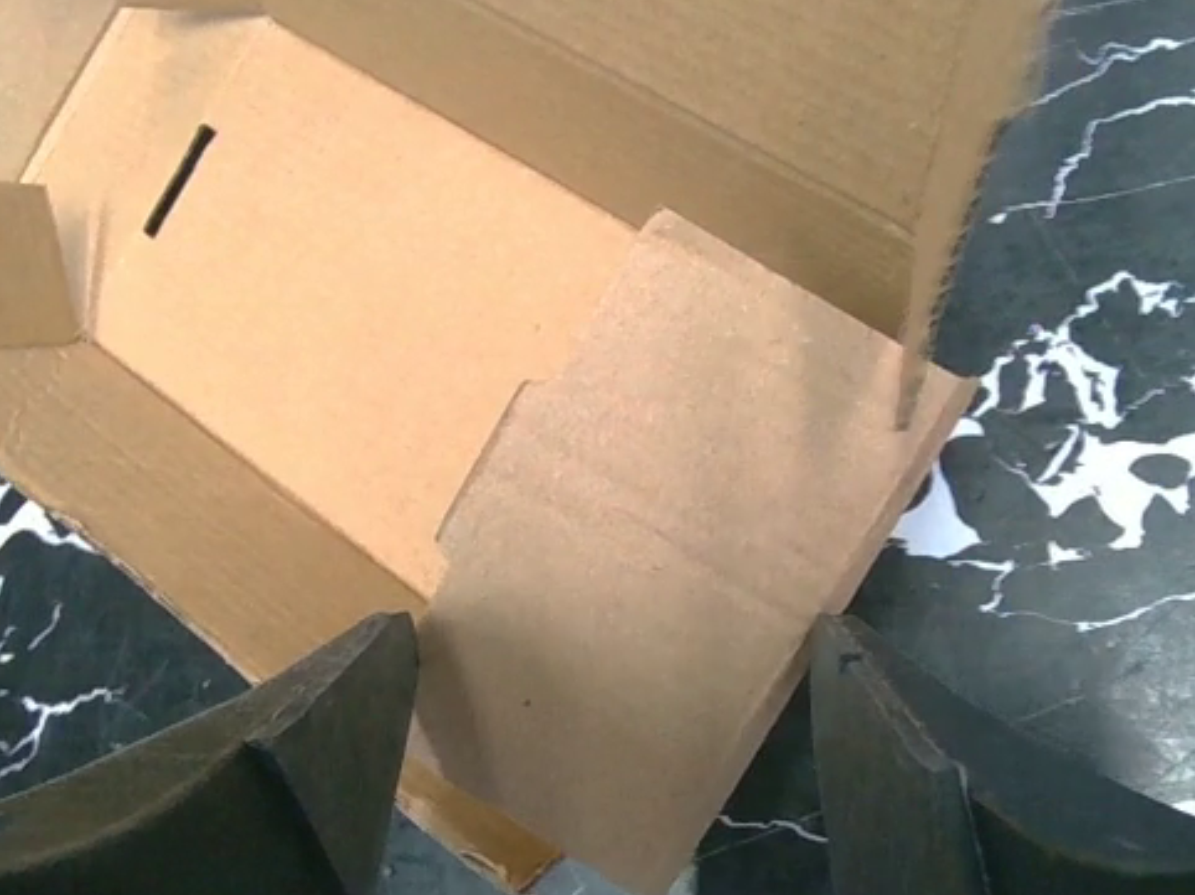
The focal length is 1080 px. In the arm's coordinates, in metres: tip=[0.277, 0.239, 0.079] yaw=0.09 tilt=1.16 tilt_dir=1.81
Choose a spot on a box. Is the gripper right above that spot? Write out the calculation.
Box: at (370, 204)
Where the gripper would land: (605, 639)
Offset right in the image ≈ -0.073 m
Offset up in the image ≈ 0.106 m
Image right, in the arm's axes = (cos(yaw), sin(yaw)) = (cos(0.09), sin(0.09)) = (0.996, 0.090)
Image up, in the arm's axes = (-sin(yaw), cos(yaw)) = (-0.090, 0.996)
Move = offset right × image right + offset up × image up = -0.073 × (0.996, 0.090) + 0.106 × (-0.090, 0.996) = (-0.082, 0.099) m
New position = tip + move = (0.277, 0.239) + (-0.082, 0.099) = (0.195, 0.338) m
Length of the move = √((-0.082)² + 0.099²) = 0.129 m
Lined up (within 0.02 m)? 0.129 ≥ 0.02, so no
